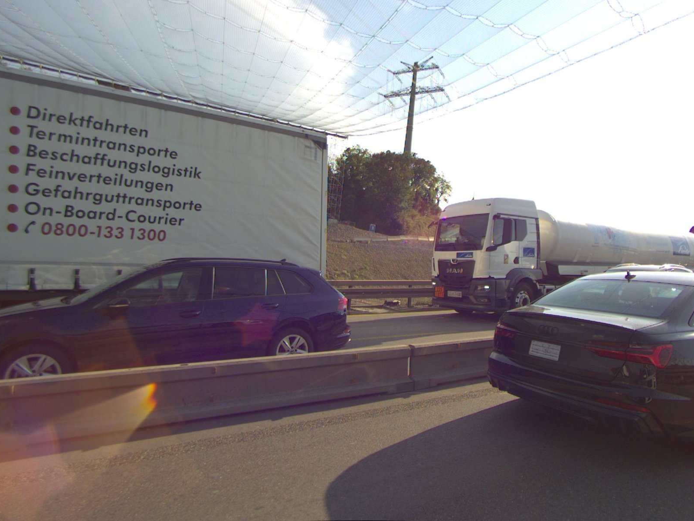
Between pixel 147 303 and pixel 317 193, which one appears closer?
pixel 147 303

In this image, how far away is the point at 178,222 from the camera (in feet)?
24.2

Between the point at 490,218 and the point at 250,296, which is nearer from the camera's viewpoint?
the point at 250,296

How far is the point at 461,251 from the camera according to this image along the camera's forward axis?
37.8 feet

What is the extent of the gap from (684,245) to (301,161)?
1711 cm

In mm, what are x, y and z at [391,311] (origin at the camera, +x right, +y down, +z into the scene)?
(1327, 1449, 12423)

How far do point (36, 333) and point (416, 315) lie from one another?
29.4 ft

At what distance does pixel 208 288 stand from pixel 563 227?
11463mm

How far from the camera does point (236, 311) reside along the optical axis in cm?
509

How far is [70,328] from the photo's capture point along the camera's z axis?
4.37 m

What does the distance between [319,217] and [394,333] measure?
9.00 feet

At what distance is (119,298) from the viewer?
474cm

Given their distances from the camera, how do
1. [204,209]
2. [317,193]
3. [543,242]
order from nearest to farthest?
[204,209], [317,193], [543,242]

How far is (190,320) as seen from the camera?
194 inches

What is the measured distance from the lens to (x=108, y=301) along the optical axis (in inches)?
183

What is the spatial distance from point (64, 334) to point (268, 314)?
2142mm

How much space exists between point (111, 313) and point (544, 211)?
12.2 meters

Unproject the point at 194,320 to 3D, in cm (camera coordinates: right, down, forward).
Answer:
(-174, 66, 493)

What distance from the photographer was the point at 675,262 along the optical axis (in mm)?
16838

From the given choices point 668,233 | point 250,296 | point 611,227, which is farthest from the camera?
point 668,233

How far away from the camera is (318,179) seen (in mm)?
8662

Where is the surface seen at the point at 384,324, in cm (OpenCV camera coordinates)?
(89, 143, 994)

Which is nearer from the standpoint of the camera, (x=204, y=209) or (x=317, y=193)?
(x=204, y=209)
